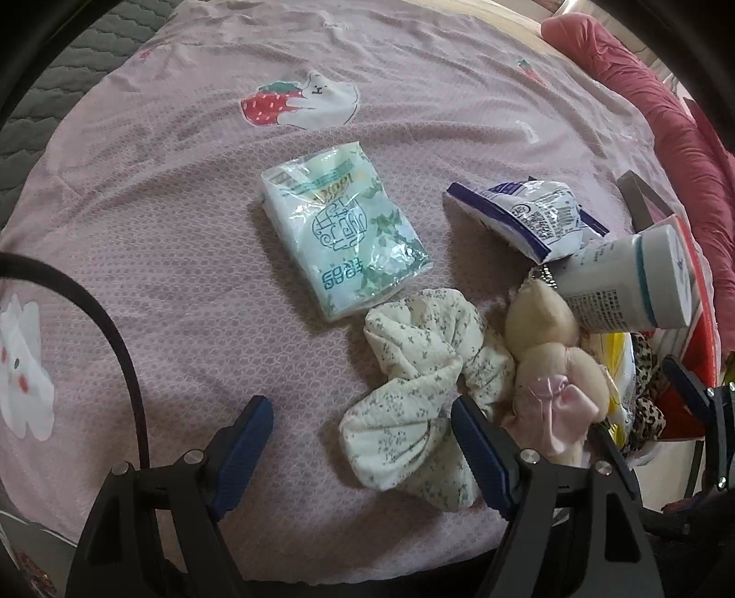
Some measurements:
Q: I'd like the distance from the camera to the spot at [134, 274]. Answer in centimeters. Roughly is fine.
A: about 11 centimeters
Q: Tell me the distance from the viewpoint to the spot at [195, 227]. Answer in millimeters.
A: about 124 millimeters
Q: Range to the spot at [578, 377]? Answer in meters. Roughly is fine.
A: about 0.09 meters
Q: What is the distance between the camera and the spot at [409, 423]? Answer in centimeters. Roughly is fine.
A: about 10 centimeters
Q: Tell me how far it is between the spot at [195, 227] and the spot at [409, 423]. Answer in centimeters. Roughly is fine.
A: about 14 centimeters
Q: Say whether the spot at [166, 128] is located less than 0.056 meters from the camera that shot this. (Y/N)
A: N
